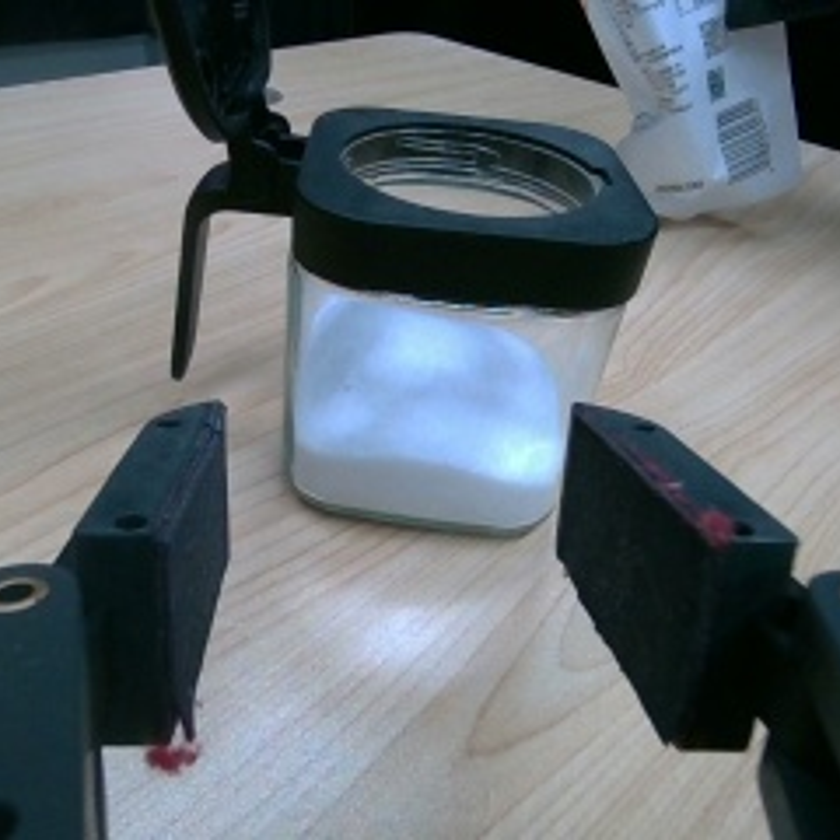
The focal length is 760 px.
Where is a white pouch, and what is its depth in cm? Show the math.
Pixel: (712, 148)
Opposite edges: (632, 110), (790, 77)
Span in the image = sqrt((790 - 632)^2 + (110 - 77)^2) = 161 px
Physical span ≈ 6.5 cm
Depth = focal length * physical span / span in the image = 760 * 6.5 / 161 = 30.7 cm
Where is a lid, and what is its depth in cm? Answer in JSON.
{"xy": [236, 61], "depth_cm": 15.1}
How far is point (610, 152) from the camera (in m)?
0.18
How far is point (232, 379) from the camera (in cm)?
23.9
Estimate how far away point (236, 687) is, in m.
0.15
